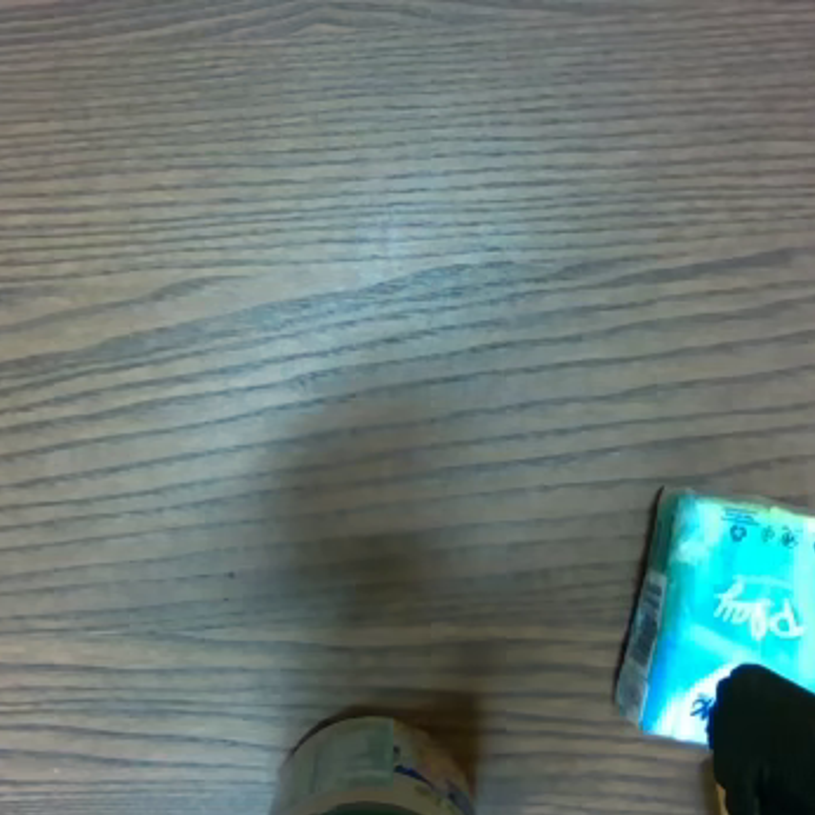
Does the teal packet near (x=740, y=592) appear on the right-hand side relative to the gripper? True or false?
True

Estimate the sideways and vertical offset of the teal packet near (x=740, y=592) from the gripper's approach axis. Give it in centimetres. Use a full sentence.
To center the teal packet near (x=740, y=592) on the tool axis, the gripper moves 11.4cm right and 6.7cm down.

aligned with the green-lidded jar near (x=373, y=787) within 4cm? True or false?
False

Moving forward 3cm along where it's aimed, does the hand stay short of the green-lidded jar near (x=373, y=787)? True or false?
True

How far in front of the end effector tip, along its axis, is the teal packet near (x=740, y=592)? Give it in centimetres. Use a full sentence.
The approach depth from the fingertips to the teal packet near (x=740, y=592) is about 11.1cm.

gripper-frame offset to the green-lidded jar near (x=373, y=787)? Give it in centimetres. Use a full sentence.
The fingertips will meet the green-lidded jar near (x=373, y=787) after a gripper-frame move of 0.6cm right, 9.9cm down and 7.0cm forward.

